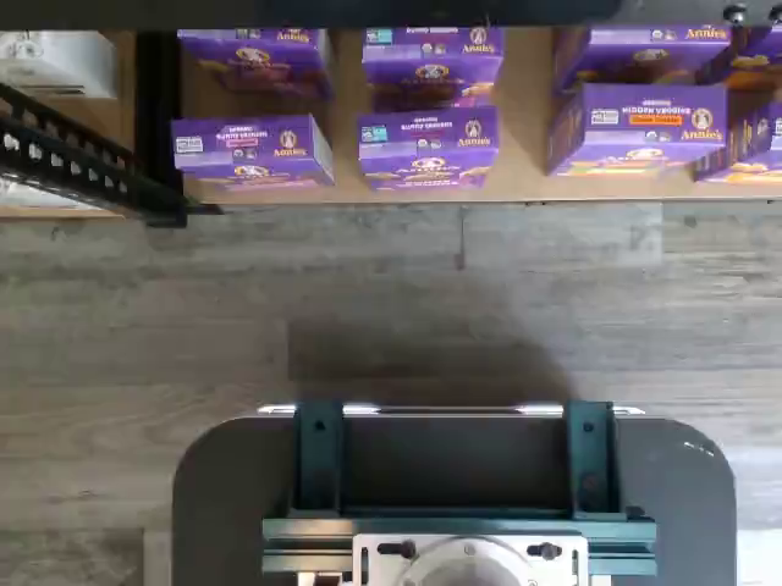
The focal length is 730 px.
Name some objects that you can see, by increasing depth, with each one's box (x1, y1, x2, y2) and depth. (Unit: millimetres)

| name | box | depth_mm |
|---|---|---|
| black metal shelf frame | [0, 33, 217, 227] | 611 |
| purple cracker box | [549, 84, 727, 176] | 718 |
| purple cracker box | [359, 106, 499, 190] | 725 |
| purple cracker box | [172, 116, 334, 190] | 730 |
| purple cracker box | [363, 27, 503, 111] | 738 |
| purple cracker box | [554, 24, 731, 92] | 749 |
| purple cracker box | [695, 101, 782, 184] | 762 |
| white box | [0, 31, 117, 99] | 766 |
| purple cracker box | [178, 28, 332, 99] | 773 |
| white box | [0, 177, 100, 211] | 845 |

